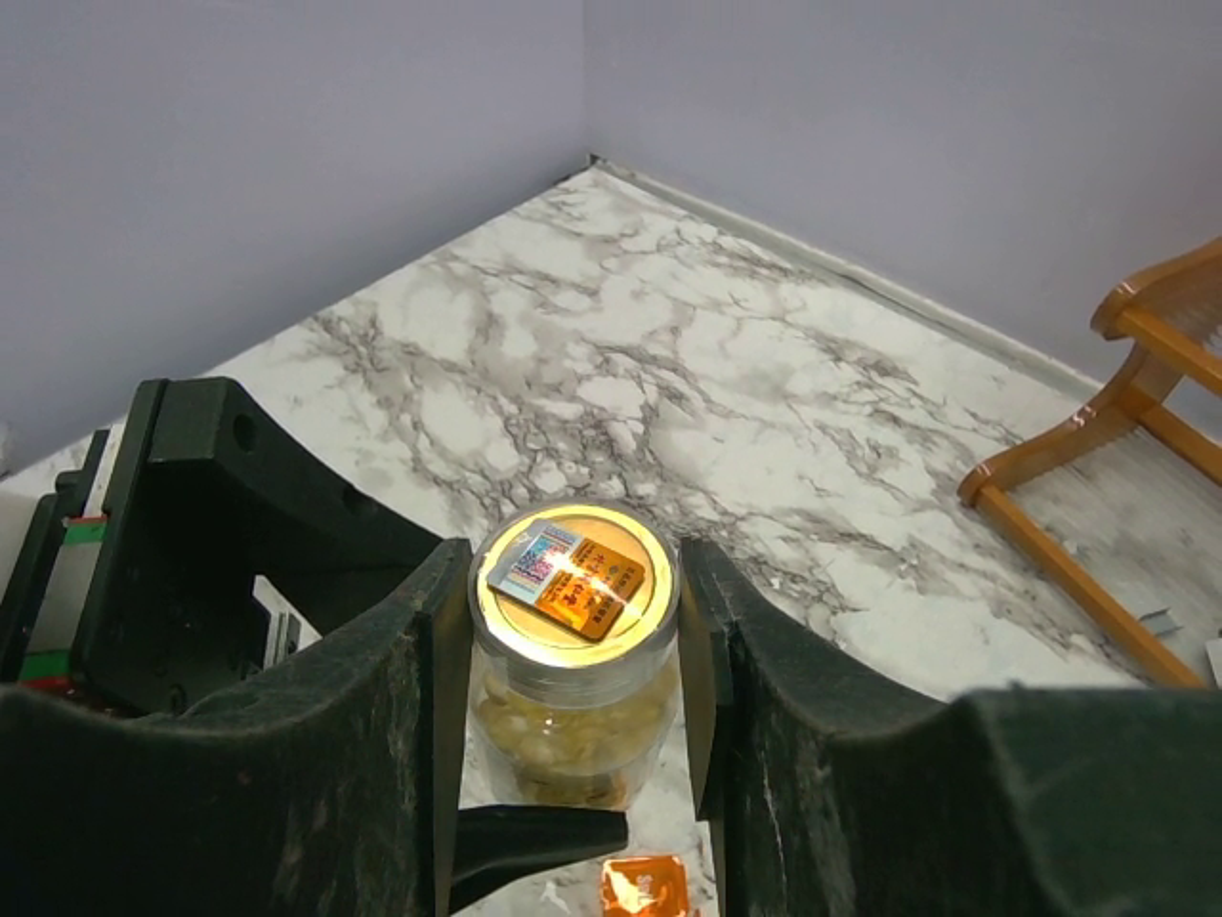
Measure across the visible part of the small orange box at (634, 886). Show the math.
True span ≈ 3.9 cm
Edge pixels: (602, 886), (686, 886)
Span in pixels = 686 − 602 = 84 px
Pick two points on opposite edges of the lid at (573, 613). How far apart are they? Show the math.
True span ≈ 3.8 cm
Edge pixels: (573, 503), (573, 703)
Span in pixels = 703 − 503 = 200 px
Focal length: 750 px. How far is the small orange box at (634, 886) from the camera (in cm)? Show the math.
Depth = focal length × true span / span in pixels = 750 × 3.9 / 84 = 34.8 cm
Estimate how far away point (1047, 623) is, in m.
0.460
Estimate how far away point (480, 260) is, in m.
0.711
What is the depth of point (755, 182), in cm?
74.1
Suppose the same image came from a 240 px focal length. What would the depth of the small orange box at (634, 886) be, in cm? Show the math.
Depth = focal length × true span / span in pixels = 240 × 3.9 / 84 = 11.1 cm
